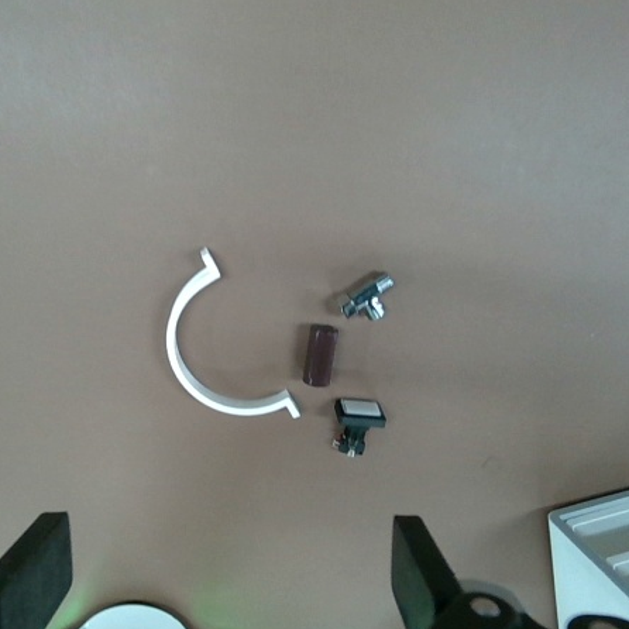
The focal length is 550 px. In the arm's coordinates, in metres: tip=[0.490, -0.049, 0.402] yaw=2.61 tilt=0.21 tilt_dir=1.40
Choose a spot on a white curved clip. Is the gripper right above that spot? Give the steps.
White curved clip: pixel (237, 406)
Where the gripper would land: (224, 289)
Offset right in the image ≈ 0.010 m
Offset up in the image ≈ -0.123 m
Image right, in the arm's axes = (cos(yaw), sin(yaw)) = (cos(2.61), sin(2.61)) = (-0.862, 0.507)
Image up, in the arm's axes = (-sin(yaw), cos(yaw)) = (-0.507, -0.862)
Move = offset right × image right + offset up × image up = 0.010 × (-0.862, 0.507) + (-0.123) × (-0.507, -0.862) = (0.054, 0.111) m
Goal = tip + move = (0.490, -0.049) + (0.054, 0.111) = (0.544, 0.062) m
Distance to move = √(0.054² + 0.111²) = 0.123 m
Lined up (within 0.02 m)? 0.123 ≥ 0.02, so no
